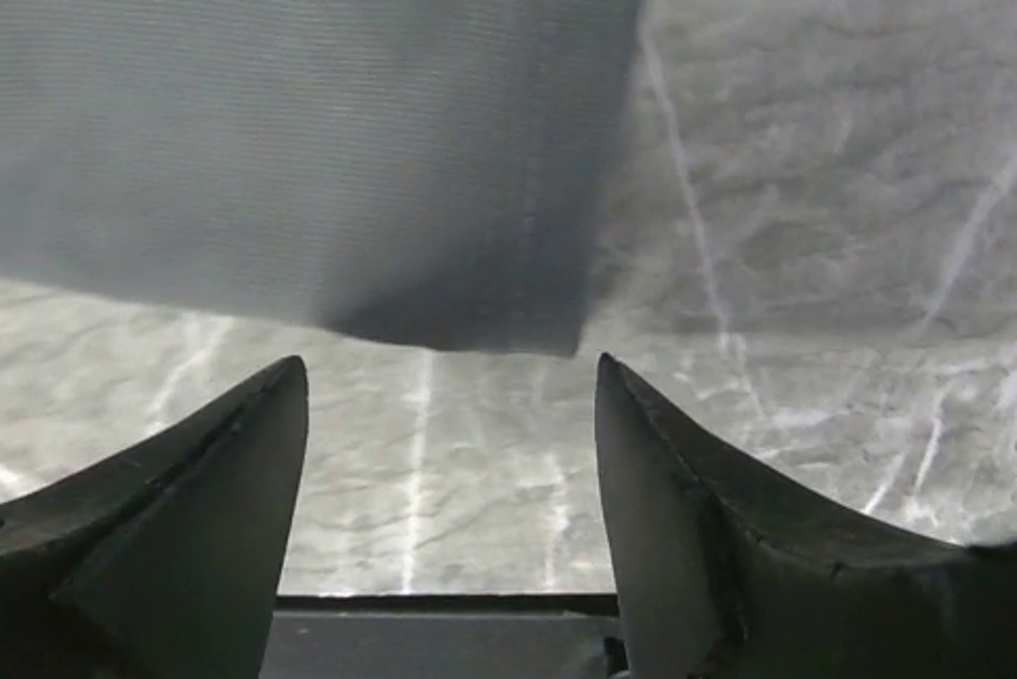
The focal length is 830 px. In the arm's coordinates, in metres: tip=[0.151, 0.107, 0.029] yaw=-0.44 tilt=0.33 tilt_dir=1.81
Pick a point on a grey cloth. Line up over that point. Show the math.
Grey cloth: pixel (234, 45)
Spot straight below the gripper: (472, 312)
Gap right in the picture ≈ -0.040 m
Gap up in the picture ≈ 0.053 m
Picture right, in the arm's axes = (cos(yaw), sin(yaw)) = (cos(-0.44), sin(-0.44)) = (0.905, -0.426)
Picture up, in the arm's axes = (-sin(yaw), cos(yaw)) = (0.426, 0.905)
Move = gap right · picture right + gap up · picture up = -0.040 · (0.905, -0.426) + 0.053 · (0.426, 0.905) = (-0.014, 0.065) m
Target = tip + move = (0.151, 0.107) + (-0.014, 0.065) = (0.137, 0.172) m
Distance to move = √((-0.014)² + 0.065²) = 0.066 m
Lined up before the move (within 0.02 m)? 0.066 ≥ 0.02, so no
